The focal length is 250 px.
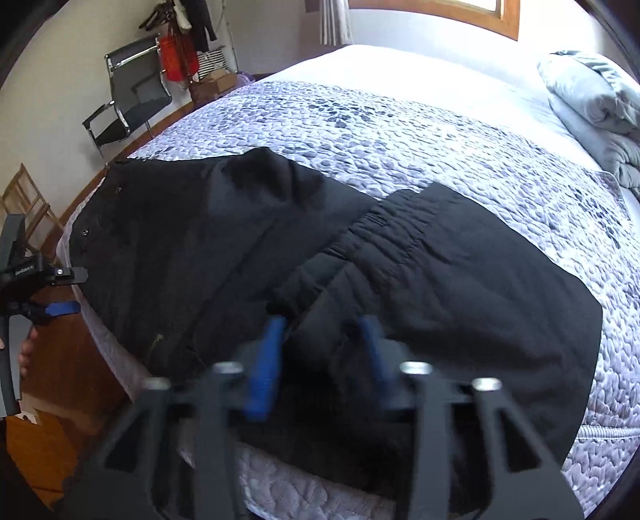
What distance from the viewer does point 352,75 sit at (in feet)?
2.220

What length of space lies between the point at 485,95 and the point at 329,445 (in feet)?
3.501

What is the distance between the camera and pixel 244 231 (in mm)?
210

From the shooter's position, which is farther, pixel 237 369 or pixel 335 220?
pixel 335 220

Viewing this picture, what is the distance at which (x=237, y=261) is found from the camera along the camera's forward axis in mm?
193

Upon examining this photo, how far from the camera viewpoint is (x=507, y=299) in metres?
0.138

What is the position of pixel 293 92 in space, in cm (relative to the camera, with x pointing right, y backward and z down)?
(-7.7, -55.4, -47.1)

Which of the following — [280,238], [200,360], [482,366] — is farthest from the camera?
[280,238]

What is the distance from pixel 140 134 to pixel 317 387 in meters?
2.446

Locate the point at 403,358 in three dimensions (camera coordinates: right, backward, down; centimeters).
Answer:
(2.9, -7.9, 3.4)

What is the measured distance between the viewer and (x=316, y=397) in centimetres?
12.6

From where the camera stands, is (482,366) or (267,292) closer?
(482,366)

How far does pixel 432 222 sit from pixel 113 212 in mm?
384

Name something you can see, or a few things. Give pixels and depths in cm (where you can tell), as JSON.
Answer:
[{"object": "pants", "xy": [420, 280], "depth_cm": 14.9}, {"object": "gathered elastic band", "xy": [384, 228]}, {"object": "black chair", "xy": [128, 96]}, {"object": "rumpled grey blanket", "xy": [592, 112]}]

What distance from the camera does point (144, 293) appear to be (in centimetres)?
18.2

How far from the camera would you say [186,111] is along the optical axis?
173.0cm

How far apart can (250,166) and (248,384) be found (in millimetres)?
238

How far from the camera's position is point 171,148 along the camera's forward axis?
41.7 cm
